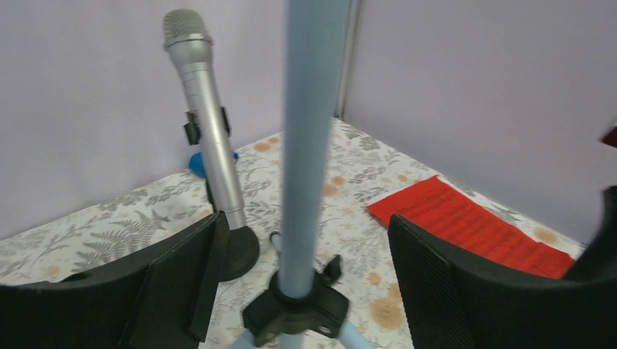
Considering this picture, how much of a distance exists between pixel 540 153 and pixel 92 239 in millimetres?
821

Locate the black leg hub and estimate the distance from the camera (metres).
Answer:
(297, 308), 0.174 metres

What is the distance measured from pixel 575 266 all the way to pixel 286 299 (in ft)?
0.989

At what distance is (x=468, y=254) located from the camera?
0.310ft

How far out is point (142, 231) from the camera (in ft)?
1.676

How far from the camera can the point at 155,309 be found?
81 mm

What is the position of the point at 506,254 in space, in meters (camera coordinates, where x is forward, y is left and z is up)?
(0.523, -0.331, -0.130)

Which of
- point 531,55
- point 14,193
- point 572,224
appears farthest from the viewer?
point 572,224

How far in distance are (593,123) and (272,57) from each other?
61.4cm

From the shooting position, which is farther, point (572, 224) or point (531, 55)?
point (572, 224)

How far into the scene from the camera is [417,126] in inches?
30.50

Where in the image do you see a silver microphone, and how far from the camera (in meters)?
(203, 116), 0.325 meters

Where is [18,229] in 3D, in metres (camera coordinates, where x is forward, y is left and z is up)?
(0.489, 0.460, -0.081)

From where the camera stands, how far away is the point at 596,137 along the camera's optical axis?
542 mm

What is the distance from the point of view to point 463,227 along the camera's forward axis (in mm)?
567

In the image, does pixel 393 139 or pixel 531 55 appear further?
pixel 393 139

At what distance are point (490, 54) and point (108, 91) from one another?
68.7cm

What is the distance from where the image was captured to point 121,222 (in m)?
0.523

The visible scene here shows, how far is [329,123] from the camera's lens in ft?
0.376
